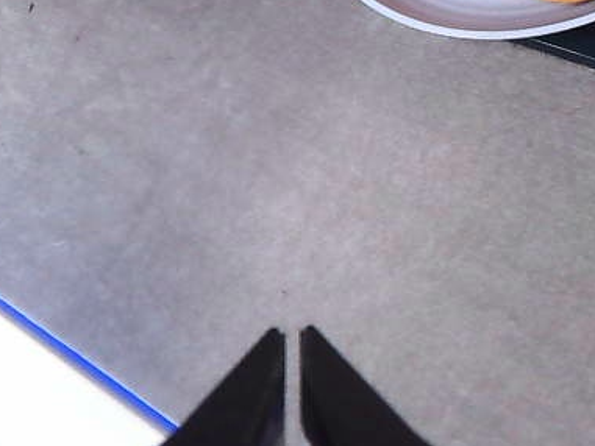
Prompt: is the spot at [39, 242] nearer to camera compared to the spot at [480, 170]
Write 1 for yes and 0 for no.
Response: 0

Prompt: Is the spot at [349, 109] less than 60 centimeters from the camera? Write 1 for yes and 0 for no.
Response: 1

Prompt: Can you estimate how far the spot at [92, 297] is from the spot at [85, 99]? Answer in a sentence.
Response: The spot at [85, 99] and the spot at [92, 297] sit about 11.2 centimeters from each other.

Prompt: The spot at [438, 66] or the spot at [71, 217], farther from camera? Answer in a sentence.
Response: Measured from the camera, the farther of the spot at [438, 66] and the spot at [71, 217] is the spot at [71, 217].

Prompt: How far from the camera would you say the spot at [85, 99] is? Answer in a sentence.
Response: From where the picture was taken, the spot at [85, 99] is about 39.2 centimeters away.

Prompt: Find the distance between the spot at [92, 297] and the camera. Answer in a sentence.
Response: Along the camera's viewing axis, the spot at [92, 297] is 36.7 centimeters out.

